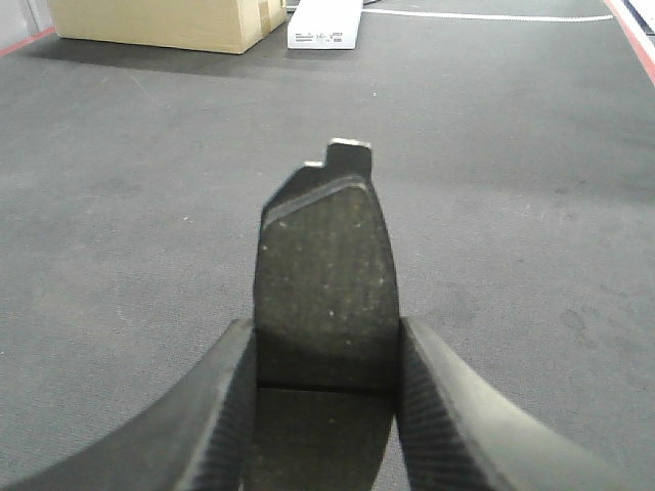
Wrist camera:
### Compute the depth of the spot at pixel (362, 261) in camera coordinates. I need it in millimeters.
approx. 121 mm

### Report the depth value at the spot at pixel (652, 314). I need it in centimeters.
approx. 45.3 cm

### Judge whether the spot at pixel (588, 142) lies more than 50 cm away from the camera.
yes

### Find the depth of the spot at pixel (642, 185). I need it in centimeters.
approx. 61.8 cm

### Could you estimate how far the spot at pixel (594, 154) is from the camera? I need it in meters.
approx. 0.679 m

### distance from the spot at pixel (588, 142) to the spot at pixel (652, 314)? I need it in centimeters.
approx. 32.9 cm

